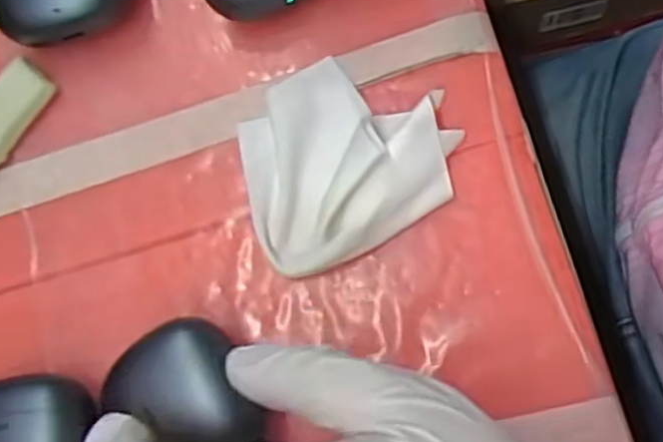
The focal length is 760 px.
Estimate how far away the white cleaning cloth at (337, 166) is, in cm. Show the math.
Edges: (256, 235), (464, 132)
Real span ≈ 9.0 cm
Span in pixels = √((464 - 256)² + (235 - 132)²) = 232 px
Distance = focal length × real span / span in pixels = 760 × 9.0 / 232 = 29.5 cm
